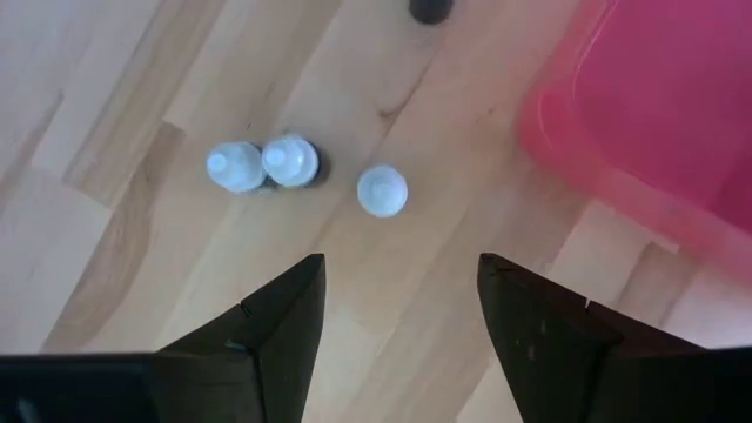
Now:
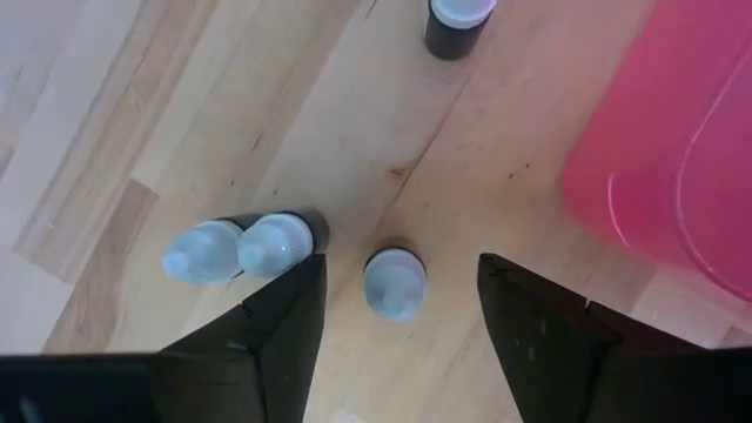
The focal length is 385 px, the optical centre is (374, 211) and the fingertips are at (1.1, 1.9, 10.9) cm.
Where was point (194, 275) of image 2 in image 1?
[231, 171]
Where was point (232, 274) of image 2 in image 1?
[258, 180]
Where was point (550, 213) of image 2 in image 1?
[509, 150]
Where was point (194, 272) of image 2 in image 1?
[231, 167]
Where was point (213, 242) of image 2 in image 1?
[242, 153]
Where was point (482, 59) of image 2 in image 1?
[456, 23]
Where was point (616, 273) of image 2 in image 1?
[561, 199]
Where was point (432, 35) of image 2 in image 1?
[416, 2]
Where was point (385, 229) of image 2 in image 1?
[377, 161]
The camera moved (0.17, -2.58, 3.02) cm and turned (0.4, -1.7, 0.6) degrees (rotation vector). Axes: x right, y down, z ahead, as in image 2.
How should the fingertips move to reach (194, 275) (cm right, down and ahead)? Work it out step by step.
In image 1: (231, 171)
Lens distortion: small
With the camera's turn undone = (231, 171) rotated by (-0.4, 1.7, -0.6) degrees = (244, 176)
Shift in y = 176 - 275 = -99 px
Pixels from centre = 176 - 211 = -35 px
Depth = (focal length * move down - pixels from centre * move ahead) / shift = (385 * (-2.58) - (-35) * 3.02) / (-99) = (-993.3 - (-105.7)) / (-99) = -887.6 / (-99) = 9.0 cm
Right of the camera = (x - centre x) * depth / focal length = (194 - 374) * 9.0 / 385 = -4.2 cm
Down from the camera = (y - centre y) * depth / focal length = (275 - 211) * 9.0 / 385 = 1.5 cm
Offset = (right, down, depth) - fingertips = (-4.2, 1.5, 9.0) - (1.1, 1.9, 10.9) = (-5.3, -0.4, -1.9) cm
Between the fingers? no
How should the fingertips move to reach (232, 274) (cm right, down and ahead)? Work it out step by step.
In image 1: (258, 180)
Lens distortion: small
With the camera's turn undone = (258, 180) rotated by (-0.4, 1.7, -0.6) degrees = (270, 184)
Shift in y = 184 - 274 = -90 px
Pixels from centre = 184 - 211 = -27 px
Depth = (focal length * move down - pixels from centre * move ahead) / shift = (385 * (-2.58) - (-27) * 3.02) / (-90) = (-993.3 - (-81.54)) / (-90) = -911.76 / (-90) = 10.1 cm
Right of the camera = (x - centre x) * depth / focal length = (232 - 374) * 10.1 / 385 = -3.7 cm
Down from the camera = (y - centre y) * depth / focal length = (274 - 211) * 10.1 / 385 = 1.7 cm
Offset = (right, down, depth) - fingertips = (-3.7, 1.7, 10.1) - (1.1, 1.9, 10.9) = (-4.8, -0.2, -0.8) cm
Between the fingers? maybe
